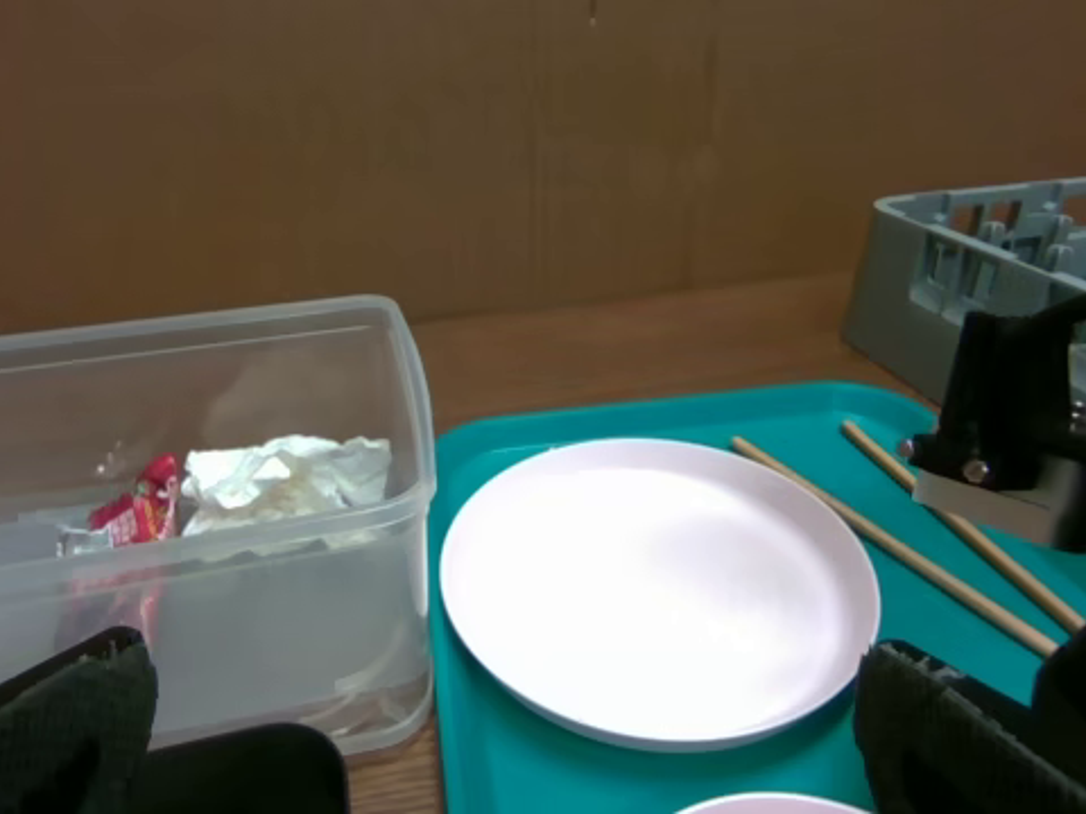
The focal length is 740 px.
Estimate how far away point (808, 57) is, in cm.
58.2
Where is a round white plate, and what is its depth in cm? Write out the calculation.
Pixel: (659, 589)
Edges: (444, 595), (876, 595)
Apparent size = 876 - 444 = 432 px
Physical size ≈ 18.2 cm
Distance from the camera = focal length * physical size / apparent size = 740 * 18.2 / 432 = 31.2 cm
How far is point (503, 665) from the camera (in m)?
0.290
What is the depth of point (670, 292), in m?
0.660
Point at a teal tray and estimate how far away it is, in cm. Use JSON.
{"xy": [523, 767], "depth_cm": 26.5}
